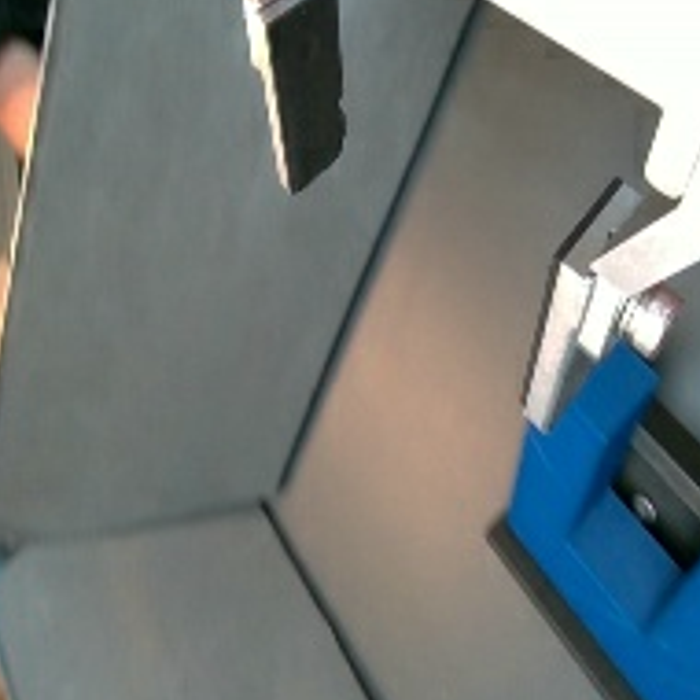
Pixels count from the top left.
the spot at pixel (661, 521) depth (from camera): 10.0 inches
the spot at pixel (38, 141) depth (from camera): 14.3 inches
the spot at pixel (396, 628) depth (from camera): 14.5 inches
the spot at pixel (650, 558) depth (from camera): 9.1 inches
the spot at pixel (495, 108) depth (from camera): 12.4 inches
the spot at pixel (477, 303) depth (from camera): 12.8 inches
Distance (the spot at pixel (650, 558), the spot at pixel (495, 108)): 7.5 inches
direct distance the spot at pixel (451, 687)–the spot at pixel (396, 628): 1.8 inches
